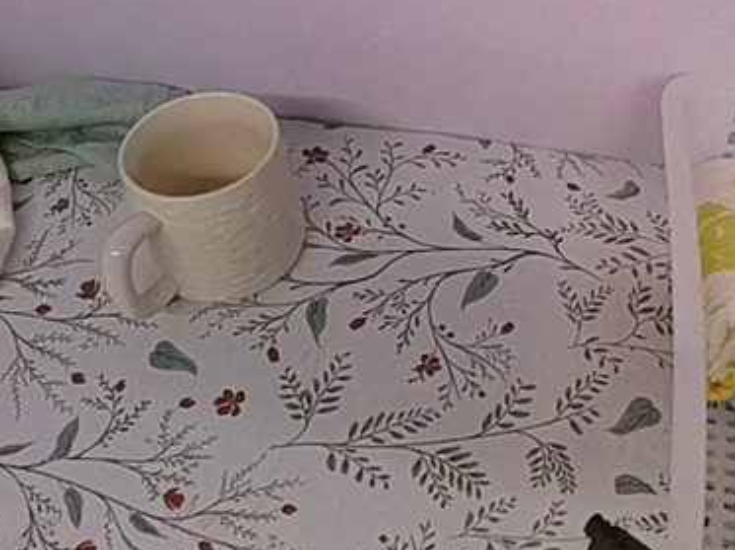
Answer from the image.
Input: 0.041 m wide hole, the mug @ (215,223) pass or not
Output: no
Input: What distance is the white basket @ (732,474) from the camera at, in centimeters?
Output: 27.6 cm from the camera.
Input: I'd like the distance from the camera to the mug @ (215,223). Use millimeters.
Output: It's 344 mm away.
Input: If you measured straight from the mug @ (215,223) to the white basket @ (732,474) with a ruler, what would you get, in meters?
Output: Somewhere around 0.300 m.
